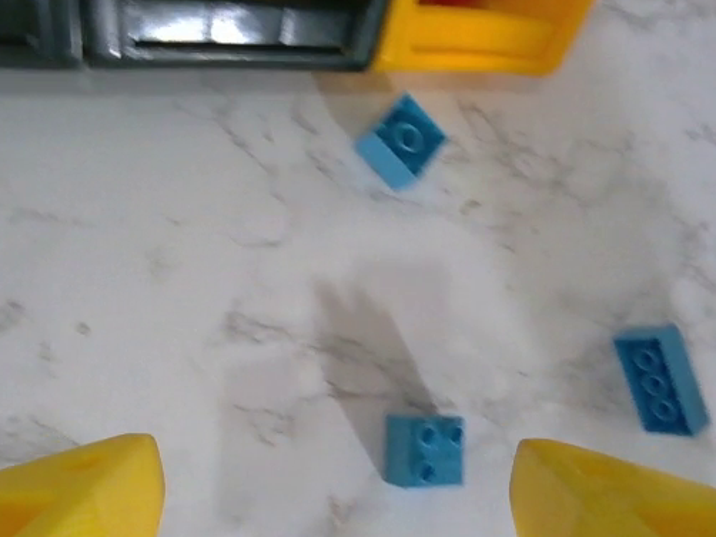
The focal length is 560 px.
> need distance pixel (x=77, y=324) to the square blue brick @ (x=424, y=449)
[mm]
154 mm
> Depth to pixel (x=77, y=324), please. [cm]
20.6 cm
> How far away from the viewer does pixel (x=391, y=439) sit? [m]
0.256 m
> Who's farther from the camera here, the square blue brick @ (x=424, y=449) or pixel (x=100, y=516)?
The square blue brick @ (x=424, y=449)
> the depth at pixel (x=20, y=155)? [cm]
20.6 cm
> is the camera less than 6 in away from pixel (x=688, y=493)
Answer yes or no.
Yes
